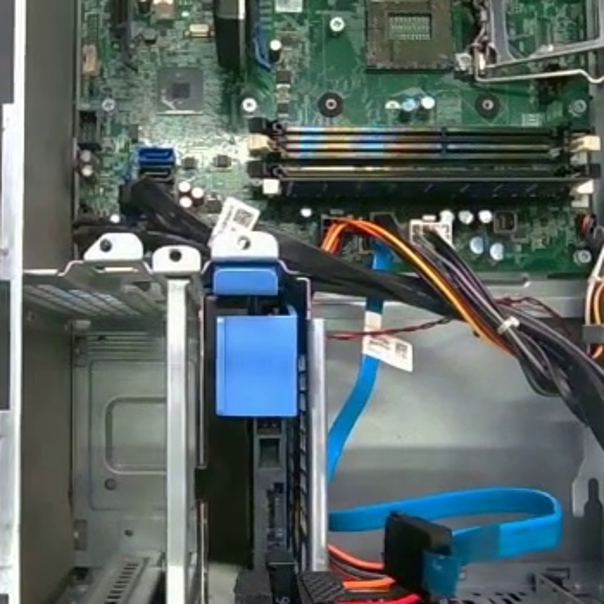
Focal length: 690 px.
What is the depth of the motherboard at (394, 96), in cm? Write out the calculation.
Actual size ≈ 24.5 cm
Edge pixels: (80, 96), (589, 96)
Size in pixels = 589 - 80 = 509 px
Distance = focal length · actual size / size in pixels = 690 · 24.5 / 509 = 33.2 cm
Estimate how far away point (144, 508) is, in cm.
32.9
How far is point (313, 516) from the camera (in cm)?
18.8
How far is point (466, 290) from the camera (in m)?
0.270
